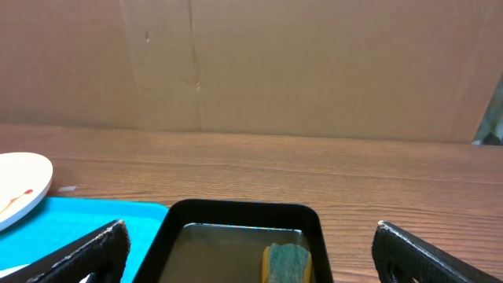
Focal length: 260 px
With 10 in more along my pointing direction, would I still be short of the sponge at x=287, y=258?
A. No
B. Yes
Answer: A.
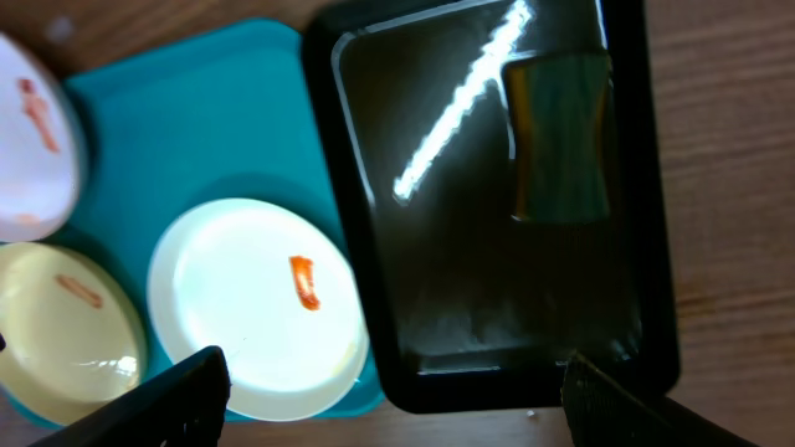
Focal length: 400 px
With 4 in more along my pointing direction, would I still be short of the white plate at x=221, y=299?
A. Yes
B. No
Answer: A.
